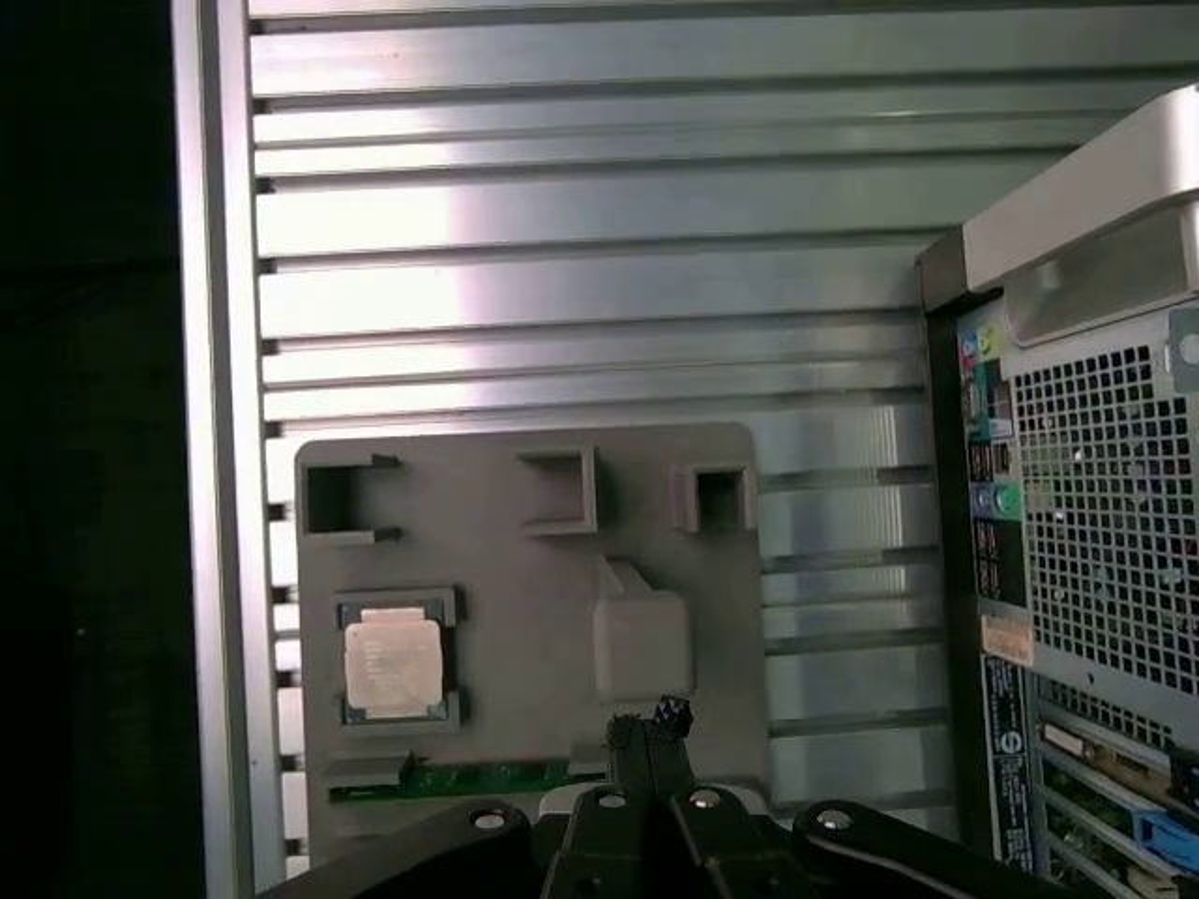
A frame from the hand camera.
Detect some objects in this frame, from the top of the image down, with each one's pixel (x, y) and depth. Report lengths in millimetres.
gray plastic tray: [465, 598]; 351 mm
green RAM module: [426, 781]; 330 mm

